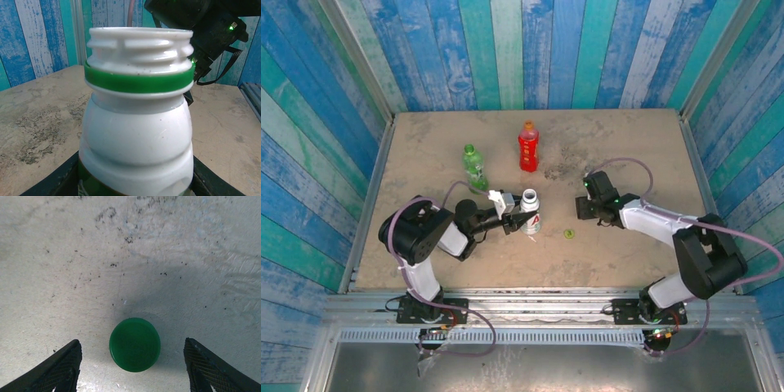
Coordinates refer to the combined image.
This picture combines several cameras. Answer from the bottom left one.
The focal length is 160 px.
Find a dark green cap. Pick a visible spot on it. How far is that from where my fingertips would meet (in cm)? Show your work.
Where the fingertips would meet: pixel (133, 347), depth ≈ 9.6 cm
Dark green cap: pixel (134, 345), depth ≈ 11.7 cm
Ahead = object depth - fingertip depth = 11.7 - 9.6 = 2.1 cm
Right of the fingertips ≈ 0.1 cm
Down from the fingertips ≈ 0.6 cm
Straight-line distance = sqrt(ahead^2 + right^2 + down^2) = sqrt(2.1^2 + 0.1^2 + 0.6^2) = 2.2 cm
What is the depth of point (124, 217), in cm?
14.3
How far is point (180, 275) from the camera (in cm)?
13.5
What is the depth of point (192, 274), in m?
0.134
